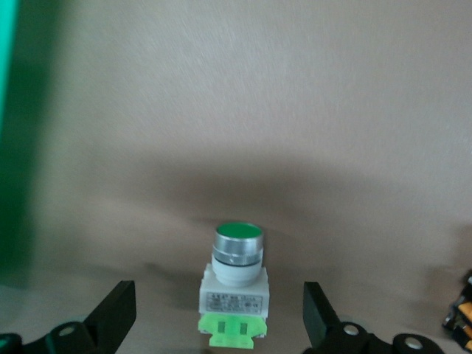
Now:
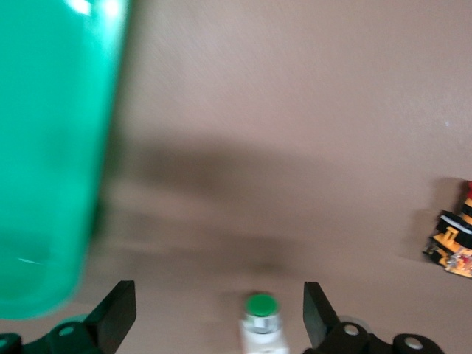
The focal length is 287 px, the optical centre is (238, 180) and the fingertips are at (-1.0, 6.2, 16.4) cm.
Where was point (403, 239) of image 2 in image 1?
[410, 304]
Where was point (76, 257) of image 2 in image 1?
out of view
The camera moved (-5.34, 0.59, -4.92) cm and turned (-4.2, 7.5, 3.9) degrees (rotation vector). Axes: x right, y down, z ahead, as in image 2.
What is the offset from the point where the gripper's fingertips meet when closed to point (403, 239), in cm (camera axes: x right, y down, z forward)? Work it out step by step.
In image 1: (410, 304)
Lens distortion: small
With the camera's turn undone = (410, 304) rotated by (4.2, -7.5, -3.9) degrees = (365, 263)
Disparity in x = 365 - 403 = -38 px
Pixels from centre = 365 - 238 = 127 px
Depth = (focal length × move right - pixels from centre × move ahead) / disparity = (287 × (-5.34) - 127 × (-4.92)) / (-38) = (-1532.58 - (-624.84)) / (-38) = -907.74 / (-38) = 23.9 cm
Right of the camera ≈ 13.9 cm
Down from the camera ≈ 5.0 cm
From the fingertips = (right, down, depth) - fingertips = (13.9, 5.0, 23.9) - (-1.0, 6.2, 16.4) = (14.9, -1.2, 7.5) cm
If I closed now, would that point be between the fingertips? no
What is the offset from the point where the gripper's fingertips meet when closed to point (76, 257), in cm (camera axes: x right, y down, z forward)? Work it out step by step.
In image 1: out of view, so can't triangulate
Estimated depth ≈ 17.9 cm
Right of the camera = (x - centre x) × depth / focal length = (76 - 238) × 17.9 / 287 = -10.1 cm
Down from the camera = (y - centre y) × depth / focal length = (257 - 180) × 17.9 / 287 = 4.8 cm
From the fingertips = (right, down, depth) - fingertips = (-10.1, 4.8, 17.9) - (-1.0, 6.2, 16.4) = (-9.1, -1.4, 1.5) cm
If I closed now, would that point be between the fingertips? no
